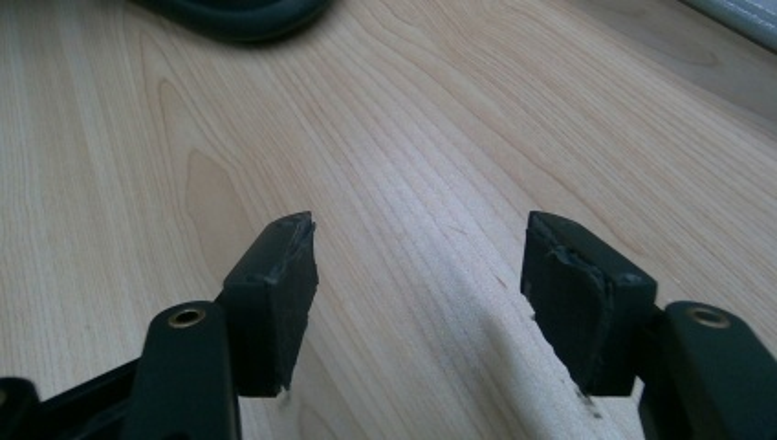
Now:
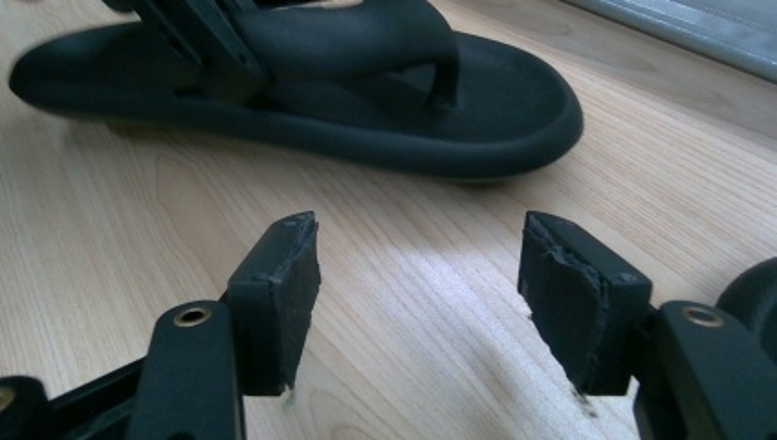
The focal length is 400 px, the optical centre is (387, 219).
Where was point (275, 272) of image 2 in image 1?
on the gripper
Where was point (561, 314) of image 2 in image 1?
on the gripper
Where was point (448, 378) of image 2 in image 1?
out of view
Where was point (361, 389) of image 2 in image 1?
out of view
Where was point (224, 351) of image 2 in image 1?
on the gripper
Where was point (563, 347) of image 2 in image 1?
on the gripper
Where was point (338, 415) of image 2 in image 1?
out of view
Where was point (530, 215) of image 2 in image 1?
on the gripper
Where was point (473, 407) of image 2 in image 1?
out of view
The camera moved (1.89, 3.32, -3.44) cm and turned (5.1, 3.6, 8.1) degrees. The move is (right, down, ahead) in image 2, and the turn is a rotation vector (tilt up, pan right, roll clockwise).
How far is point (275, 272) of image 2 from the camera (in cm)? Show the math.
Match in image 1: it moves with the camera, so can't triangulate
Depth ~ 7.1 cm
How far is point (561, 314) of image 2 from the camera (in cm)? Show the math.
Match in image 1: it moves with the camera, so can't triangulate
Depth ~ 8.2 cm
